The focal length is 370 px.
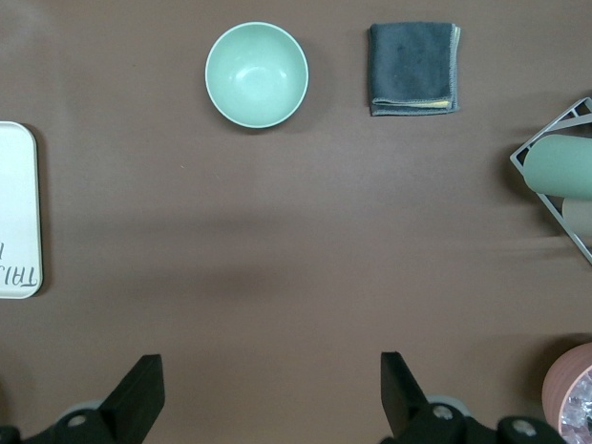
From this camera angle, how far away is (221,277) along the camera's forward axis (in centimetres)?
56.4

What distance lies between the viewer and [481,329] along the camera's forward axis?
56.3 cm

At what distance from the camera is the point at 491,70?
526 mm

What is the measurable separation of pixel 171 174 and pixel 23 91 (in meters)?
0.25

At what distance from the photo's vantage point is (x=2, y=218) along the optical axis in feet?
1.83

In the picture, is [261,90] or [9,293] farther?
[9,293]

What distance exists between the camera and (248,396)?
0.58 m

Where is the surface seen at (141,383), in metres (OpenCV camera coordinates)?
(-0.054, 0.056, 0.127)

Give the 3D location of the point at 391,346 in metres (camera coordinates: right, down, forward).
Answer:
(0.147, 0.192, 0.568)

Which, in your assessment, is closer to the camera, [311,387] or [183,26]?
[183,26]

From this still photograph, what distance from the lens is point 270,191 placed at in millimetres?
549

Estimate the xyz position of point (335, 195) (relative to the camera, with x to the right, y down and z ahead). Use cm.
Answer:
(5.9, -3.9, 54.8)

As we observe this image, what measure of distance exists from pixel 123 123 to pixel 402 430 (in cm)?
56.0

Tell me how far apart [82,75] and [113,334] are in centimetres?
39.4

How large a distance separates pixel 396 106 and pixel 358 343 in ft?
1.17

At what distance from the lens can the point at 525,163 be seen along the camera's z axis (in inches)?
18.71

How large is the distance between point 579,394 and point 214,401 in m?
0.53

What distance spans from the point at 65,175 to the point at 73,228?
0.08 metres

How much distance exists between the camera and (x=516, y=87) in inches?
20.75

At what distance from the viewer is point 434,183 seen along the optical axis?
54.3 centimetres
